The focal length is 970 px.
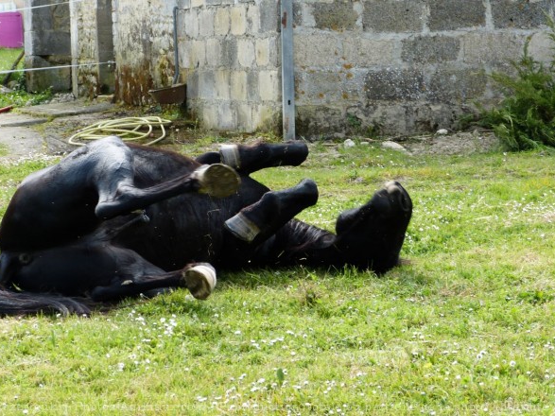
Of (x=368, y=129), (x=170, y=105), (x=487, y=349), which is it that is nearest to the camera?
(x=487, y=349)

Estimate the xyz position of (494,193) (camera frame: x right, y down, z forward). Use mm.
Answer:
(1850, -125, 8254)

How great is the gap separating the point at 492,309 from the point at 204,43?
9.20 metres

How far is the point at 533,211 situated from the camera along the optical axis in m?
7.33

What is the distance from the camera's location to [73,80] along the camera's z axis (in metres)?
19.1

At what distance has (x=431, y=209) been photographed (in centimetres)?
767

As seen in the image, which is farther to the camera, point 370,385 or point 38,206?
point 38,206

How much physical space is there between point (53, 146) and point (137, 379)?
9279mm

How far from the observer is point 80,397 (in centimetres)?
376

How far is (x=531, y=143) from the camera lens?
36.4 ft

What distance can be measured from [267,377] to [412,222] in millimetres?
3455

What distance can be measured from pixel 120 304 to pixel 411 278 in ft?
5.36

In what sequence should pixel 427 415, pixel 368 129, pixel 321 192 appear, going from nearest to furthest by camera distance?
pixel 427 415 → pixel 321 192 → pixel 368 129

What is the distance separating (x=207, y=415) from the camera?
3.50 meters

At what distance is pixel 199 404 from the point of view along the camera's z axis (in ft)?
11.9

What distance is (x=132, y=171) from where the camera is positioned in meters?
5.02

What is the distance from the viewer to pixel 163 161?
5504mm

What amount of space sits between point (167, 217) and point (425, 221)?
2460 millimetres

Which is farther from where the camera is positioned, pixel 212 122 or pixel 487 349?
pixel 212 122

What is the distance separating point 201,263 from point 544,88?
7714 mm

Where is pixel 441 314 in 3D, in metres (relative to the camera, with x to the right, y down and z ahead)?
(0.80, 0.52, 4.71)

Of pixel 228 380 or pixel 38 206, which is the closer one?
pixel 228 380

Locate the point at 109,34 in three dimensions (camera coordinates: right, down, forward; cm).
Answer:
(-304, -313, 1749)
